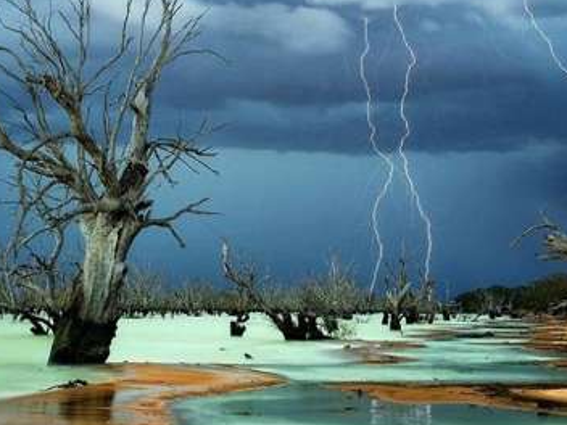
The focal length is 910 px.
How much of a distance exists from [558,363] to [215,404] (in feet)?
50.8

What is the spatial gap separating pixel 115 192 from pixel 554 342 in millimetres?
27346

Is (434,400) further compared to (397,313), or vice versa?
(397,313)

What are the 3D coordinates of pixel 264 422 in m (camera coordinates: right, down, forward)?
(-0.23, 2.59, 11.29)

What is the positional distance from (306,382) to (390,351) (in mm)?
13994

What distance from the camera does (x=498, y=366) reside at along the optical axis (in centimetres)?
2467

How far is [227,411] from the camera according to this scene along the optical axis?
12.4 m

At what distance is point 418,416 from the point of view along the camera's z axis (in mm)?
12451

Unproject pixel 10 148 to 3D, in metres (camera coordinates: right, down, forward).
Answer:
(-5.64, -1.31, 18.67)

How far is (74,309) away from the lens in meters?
19.5

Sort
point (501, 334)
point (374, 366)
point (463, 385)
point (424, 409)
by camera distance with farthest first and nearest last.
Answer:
point (501, 334)
point (374, 366)
point (463, 385)
point (424, 409)

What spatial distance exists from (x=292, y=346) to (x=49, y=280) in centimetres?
1164

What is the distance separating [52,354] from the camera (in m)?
19.9

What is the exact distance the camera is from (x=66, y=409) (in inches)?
451

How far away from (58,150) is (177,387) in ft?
21.4

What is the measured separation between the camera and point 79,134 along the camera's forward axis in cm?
1886

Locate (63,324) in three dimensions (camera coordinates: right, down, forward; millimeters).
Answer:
(-4751, 2418, 19622)

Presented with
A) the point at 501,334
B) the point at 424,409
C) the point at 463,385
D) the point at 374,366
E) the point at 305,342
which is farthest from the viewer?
the point at 501,334

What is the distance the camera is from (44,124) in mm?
18883

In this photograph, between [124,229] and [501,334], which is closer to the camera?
[124,229]

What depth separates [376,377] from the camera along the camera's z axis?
19504 millimetres

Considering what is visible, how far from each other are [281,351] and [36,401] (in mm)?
18564
